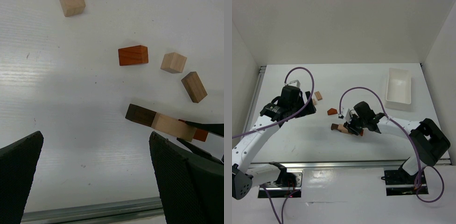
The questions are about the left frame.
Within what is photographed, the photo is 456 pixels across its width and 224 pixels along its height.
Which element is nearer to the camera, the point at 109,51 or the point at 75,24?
the point at 75,24

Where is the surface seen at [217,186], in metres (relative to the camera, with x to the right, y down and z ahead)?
(0.036, 0.025, 0.063)

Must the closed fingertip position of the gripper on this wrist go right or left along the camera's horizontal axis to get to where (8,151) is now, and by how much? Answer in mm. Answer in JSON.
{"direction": "left", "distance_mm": 43}

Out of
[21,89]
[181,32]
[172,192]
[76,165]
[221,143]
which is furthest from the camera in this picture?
[221,143]

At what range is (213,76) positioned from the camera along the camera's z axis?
40.8 cm

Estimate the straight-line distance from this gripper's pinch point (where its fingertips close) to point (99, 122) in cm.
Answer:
18.6

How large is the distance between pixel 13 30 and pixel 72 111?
0.152m

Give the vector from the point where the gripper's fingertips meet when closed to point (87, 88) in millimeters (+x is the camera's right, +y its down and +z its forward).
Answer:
(-28, -58, 169)

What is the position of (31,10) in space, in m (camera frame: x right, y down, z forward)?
(-0.121, -0.154, 0.270)

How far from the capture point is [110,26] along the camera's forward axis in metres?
0.315

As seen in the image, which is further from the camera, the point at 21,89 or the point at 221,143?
the point at 221,143

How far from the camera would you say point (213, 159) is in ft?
0.937

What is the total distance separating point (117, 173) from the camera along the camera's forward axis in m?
0.365

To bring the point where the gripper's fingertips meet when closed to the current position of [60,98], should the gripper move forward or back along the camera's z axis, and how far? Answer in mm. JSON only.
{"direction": "forward", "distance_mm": 155}

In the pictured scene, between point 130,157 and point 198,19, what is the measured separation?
1.000 feet

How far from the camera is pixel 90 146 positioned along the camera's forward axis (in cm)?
33.6

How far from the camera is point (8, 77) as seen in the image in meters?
0.272

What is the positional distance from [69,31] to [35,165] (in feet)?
0.765

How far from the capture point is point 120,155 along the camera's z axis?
1.184ft

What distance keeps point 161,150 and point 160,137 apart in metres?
0.010

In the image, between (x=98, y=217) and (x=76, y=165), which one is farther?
(x=98, y=217)

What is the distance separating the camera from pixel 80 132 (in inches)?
12.81

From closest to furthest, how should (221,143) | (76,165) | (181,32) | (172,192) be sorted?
(172,192) → (76,165) → (181,32) → (221,143)

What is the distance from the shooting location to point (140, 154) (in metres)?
0.375

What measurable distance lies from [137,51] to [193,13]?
158mm

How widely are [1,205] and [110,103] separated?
0.260 meters

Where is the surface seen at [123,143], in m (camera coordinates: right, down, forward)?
(0.021, 0.062, 0.358)
